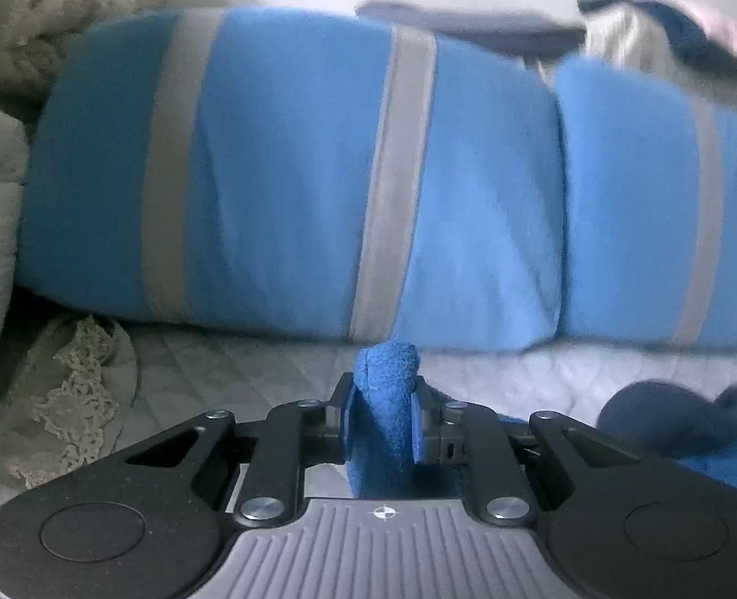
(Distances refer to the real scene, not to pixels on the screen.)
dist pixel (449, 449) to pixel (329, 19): 0.388 metres
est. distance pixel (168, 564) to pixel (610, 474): 0.076 metres
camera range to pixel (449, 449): 0.098 metres
